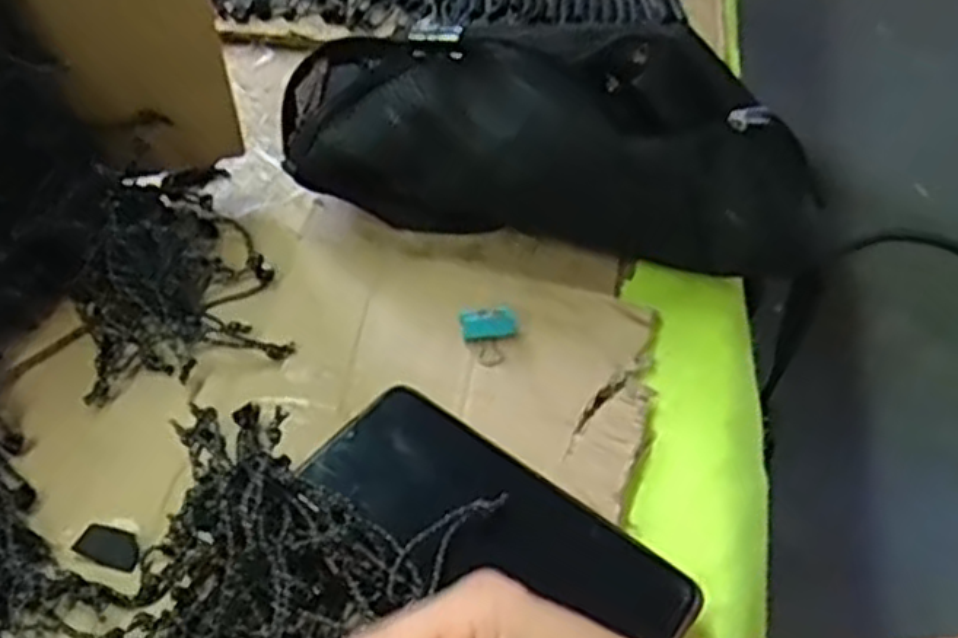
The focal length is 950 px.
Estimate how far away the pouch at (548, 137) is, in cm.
49.0
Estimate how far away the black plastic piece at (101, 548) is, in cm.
38.1
